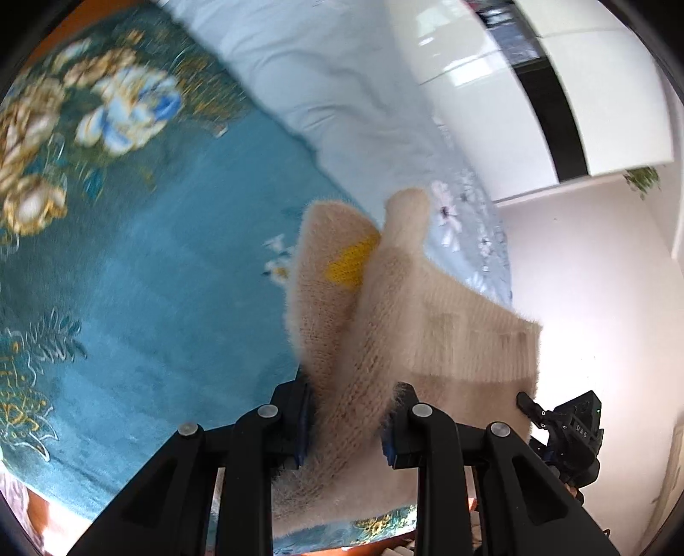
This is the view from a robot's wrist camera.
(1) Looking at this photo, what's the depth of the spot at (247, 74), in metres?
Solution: 0.343 metres
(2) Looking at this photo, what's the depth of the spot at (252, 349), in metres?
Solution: 0.339 metres
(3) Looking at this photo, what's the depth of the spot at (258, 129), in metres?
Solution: 0.397 metres
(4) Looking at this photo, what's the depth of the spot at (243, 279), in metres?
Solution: 0.348 metres
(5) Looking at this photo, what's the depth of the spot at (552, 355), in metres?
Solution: 1.751 metres
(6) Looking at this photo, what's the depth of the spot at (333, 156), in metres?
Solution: 0.469 metres
